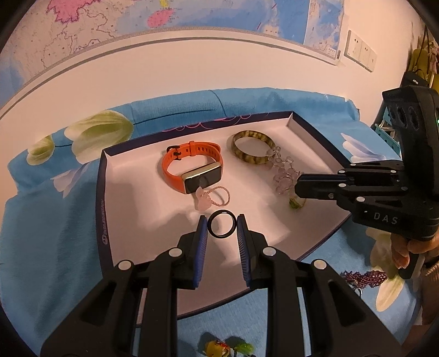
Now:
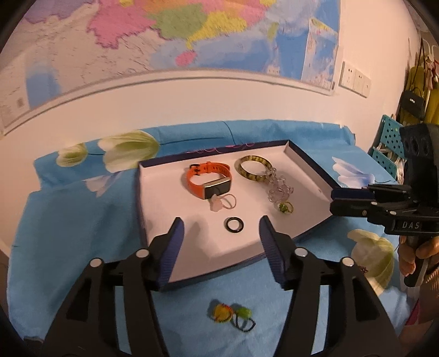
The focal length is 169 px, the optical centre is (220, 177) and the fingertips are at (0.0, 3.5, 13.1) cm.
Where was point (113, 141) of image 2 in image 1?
[80, 128]
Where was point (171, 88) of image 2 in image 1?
[143, 54]
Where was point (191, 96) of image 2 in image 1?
[169, 61]
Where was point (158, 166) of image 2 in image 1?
[128, 152]
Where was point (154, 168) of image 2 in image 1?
[124, 156]
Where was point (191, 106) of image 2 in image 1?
[170, 74]
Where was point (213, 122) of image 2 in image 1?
[199, 92]
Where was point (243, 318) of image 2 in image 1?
[243, 353]
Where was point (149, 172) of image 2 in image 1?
[117, 161]
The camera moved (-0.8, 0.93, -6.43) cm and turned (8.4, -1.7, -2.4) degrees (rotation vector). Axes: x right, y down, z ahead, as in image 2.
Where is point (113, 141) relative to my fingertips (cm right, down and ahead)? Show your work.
Match in image 1: (80, 128)
Lens distortion: too large to triangulate
Depth ≈ 26.9 cm
Right of the camera ≈ -20.3 cm
Down from the camera ≈ -6.7 cm
From the fingertips = (right, down, depth) - fingertips = (-20.3, -6.7, 26.9) - (0.0, 3.5, 13.1) = (-20.3, -10.2, 13.8) cm
Is that point where the fingertips would close? no
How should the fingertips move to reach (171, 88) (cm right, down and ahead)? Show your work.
Match in image 1: (143, 54)
Lens distortion: too large to triangulate
Depth ≈ 26.7 cm
Right of the camera ≈ -9.0 cm
Down from the camera ≈ -16.0 cm
From the fingertips = (right, down, depth) - fingertips = (-9.0, -16.0, 26.7) - (0.0, 3.5, 13.1) = (-9.0, -19.5, 13.6) cm
Is that point where the fingertips would close? no
